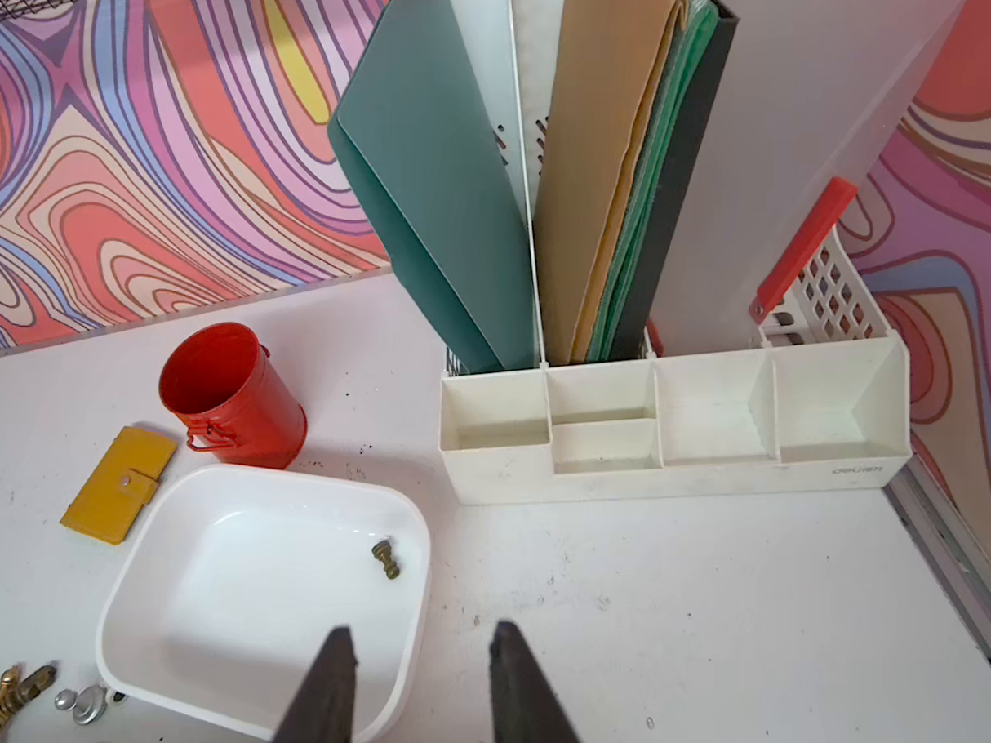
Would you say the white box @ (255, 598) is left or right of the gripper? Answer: The white box @ (255, 598)? left.
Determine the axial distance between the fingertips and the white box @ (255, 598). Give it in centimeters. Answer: About 26.4 centimeters along the axis.
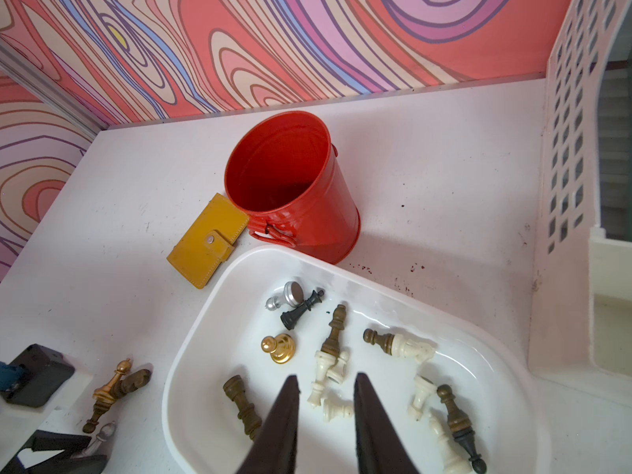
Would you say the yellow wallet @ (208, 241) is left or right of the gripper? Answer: The yellow wallet @ (208, 241)? left.
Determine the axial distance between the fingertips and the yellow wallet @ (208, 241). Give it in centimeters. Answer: About 23.6 centimeters along the axis.
